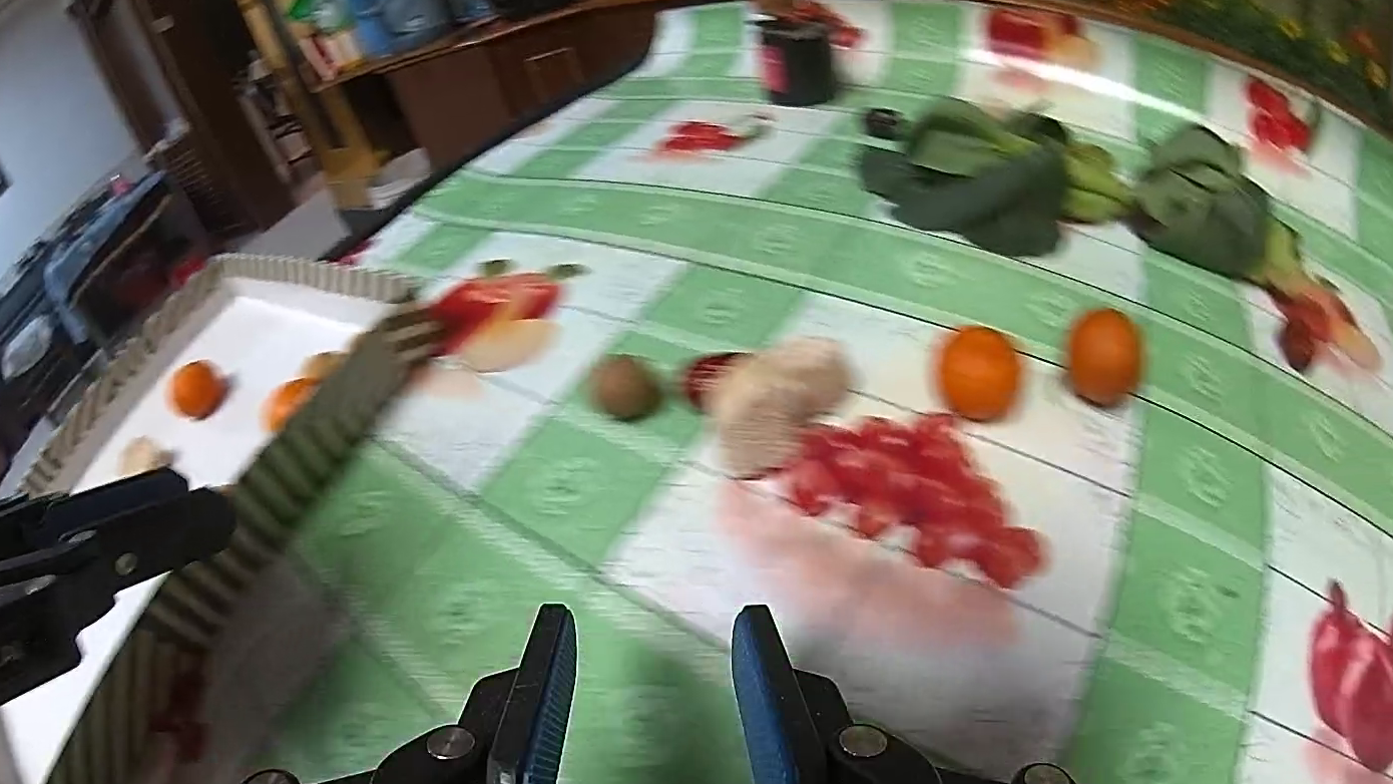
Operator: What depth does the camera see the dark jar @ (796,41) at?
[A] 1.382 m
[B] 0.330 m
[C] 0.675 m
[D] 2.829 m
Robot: [B]
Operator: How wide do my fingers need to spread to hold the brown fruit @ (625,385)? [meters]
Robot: 0.025 m
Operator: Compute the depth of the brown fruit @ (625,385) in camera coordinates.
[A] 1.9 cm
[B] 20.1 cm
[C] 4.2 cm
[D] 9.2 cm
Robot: [B]
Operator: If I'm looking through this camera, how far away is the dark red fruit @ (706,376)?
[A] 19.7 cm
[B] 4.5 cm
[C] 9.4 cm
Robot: [A]
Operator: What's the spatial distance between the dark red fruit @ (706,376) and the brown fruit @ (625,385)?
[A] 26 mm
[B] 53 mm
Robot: [A]
